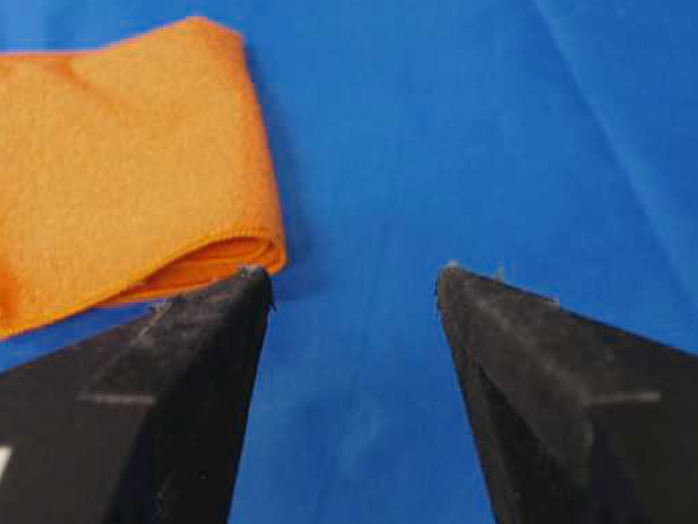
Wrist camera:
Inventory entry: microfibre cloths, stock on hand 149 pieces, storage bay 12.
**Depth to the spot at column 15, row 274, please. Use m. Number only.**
0.364

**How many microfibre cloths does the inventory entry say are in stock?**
The entry lists 149 pieces in stock.

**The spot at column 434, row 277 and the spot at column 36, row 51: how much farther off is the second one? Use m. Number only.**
0.079

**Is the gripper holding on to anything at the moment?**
No, its jaws are open with nothing between them but the blue surface beyond.

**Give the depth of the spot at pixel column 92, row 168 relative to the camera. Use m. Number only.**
0.393

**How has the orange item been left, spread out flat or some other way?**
It has been left folded over on itself.

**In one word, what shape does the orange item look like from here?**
Rectangular

